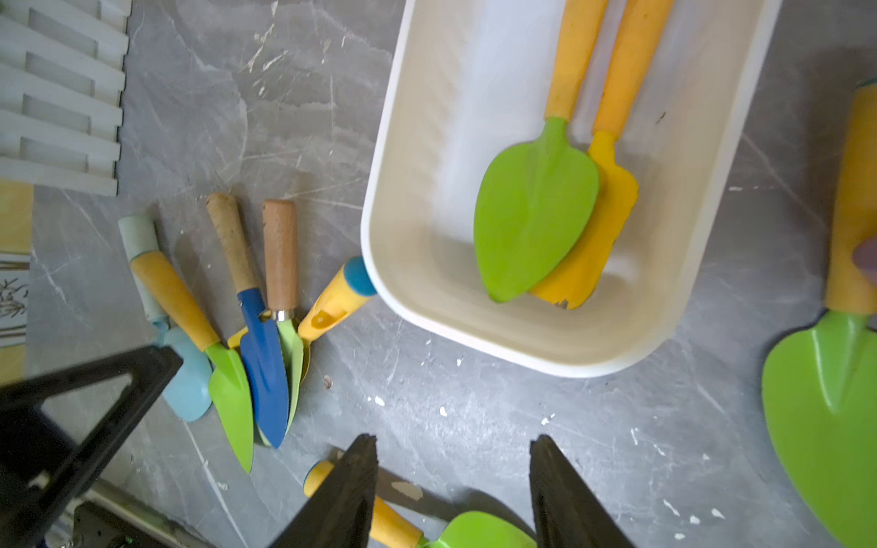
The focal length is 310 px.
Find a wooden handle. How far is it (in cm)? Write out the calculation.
Position in the image: (631, 65)
Endpoints: (611, 58), (647, 71)
Span in pixels = √((647 - 611)² + (71 - 58)²) = 38 px
Actual span ≈ 2.0 cm
Distance from the camera = focal length · actual span / span in pixels = 310 · 2.0 / 38 = 16.3 cm
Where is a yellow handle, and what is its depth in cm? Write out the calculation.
Position in the image: (573, 58)
Endpoints: (557, 53), (589, 62)
Span in pixels = √((589 - 557)² + (62 - 53)²) = 33 px
Actual span ≈ 1.9 cm
Distance from the camera = focal length · actual span / span in pixels = 310 · 1.9 / 33 = 17.8 cm
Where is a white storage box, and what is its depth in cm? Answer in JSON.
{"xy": [473, 63], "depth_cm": 21.8}
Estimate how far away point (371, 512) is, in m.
0.093
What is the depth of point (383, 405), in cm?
24.8
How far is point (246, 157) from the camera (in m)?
0.286
